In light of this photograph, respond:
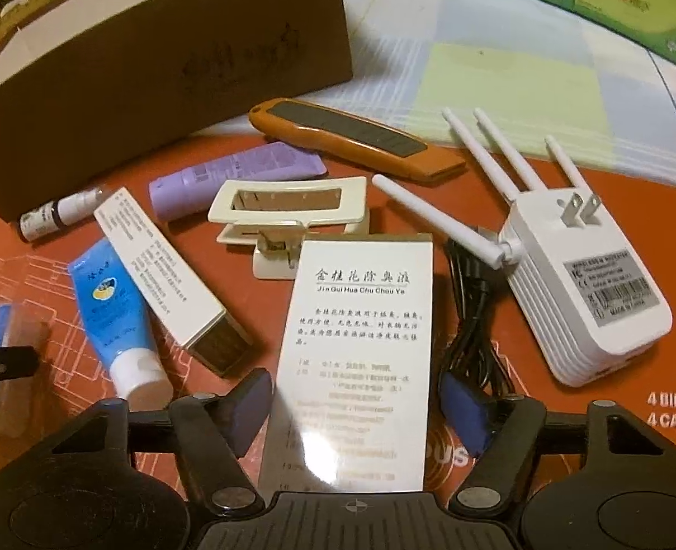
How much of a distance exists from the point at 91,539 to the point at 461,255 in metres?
0.183

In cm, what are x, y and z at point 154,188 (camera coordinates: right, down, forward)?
(-11.3, -5.3, 23.6)

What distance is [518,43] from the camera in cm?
31.0

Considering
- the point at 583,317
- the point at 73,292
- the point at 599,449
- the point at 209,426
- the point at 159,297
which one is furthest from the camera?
the point at 73,292

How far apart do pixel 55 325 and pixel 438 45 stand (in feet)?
1.219

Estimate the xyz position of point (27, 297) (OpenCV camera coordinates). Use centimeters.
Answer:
(-23.4, 1.6, 25.0)

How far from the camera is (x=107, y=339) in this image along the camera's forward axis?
0.196 m

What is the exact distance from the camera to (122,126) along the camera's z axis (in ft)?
0.893

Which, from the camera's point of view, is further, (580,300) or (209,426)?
(580,300)

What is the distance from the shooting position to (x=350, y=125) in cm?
25.1

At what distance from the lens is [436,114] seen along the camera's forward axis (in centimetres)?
27.0

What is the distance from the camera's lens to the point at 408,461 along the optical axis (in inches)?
5.22

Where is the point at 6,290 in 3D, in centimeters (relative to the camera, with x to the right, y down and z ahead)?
(-26.8, 1.2, 25.8)

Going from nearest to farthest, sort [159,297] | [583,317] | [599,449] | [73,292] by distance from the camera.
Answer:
[599,449] → [583,317] → [159,297] → [73,292]

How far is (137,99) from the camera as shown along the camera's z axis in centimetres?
25.9

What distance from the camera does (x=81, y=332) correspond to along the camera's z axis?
0.741ft

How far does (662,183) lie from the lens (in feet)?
0.710

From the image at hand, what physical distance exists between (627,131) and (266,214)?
0.260 metres

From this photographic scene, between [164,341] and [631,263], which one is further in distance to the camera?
[164,341]

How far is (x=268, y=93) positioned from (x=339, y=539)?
0.305 meters

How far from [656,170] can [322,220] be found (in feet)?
0.757

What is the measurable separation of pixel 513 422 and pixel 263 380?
0.282 ft

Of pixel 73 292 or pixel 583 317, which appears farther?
pixel 73 292
